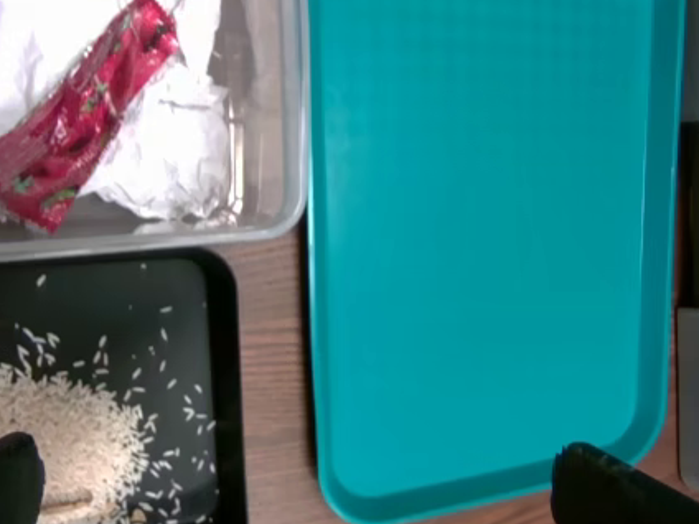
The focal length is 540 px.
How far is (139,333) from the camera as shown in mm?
302

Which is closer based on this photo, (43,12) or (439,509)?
(43,12)

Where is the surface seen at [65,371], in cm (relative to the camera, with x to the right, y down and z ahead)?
(-16.1, 6.2, 28.7)

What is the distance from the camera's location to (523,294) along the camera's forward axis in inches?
16.17

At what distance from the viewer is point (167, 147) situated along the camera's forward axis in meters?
0.288

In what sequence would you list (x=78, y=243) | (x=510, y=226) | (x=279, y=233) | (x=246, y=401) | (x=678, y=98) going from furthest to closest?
1. (x=678, y=98)
2. (x=510, y=226)
3. (x=246, y=401)
4. (x=279, y=233)
5. (x=78, y=243)

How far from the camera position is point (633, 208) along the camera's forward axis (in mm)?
447

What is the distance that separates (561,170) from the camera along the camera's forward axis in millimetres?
416

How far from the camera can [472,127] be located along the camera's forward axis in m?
0.382

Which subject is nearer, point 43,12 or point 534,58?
point 43,12

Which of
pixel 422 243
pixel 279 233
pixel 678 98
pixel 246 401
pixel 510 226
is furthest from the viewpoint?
pixel 678 98

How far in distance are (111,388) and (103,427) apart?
0.024 meters

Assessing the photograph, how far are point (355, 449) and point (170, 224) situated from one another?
196 mm

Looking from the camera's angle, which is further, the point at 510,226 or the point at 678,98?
the point at 678,98

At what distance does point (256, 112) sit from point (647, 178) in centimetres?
32.1

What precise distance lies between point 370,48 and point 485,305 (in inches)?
7.69

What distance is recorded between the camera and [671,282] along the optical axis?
0.472 m

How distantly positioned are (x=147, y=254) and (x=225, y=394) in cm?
9.7

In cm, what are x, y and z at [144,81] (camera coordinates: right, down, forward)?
(-10.5, -9.2, 26.5)

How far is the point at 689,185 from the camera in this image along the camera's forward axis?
1.529 ft

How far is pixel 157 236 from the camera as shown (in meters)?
0.263

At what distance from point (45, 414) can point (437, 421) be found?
0.258 m

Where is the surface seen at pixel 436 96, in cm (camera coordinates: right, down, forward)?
(5.7, -11.1, 36.9)
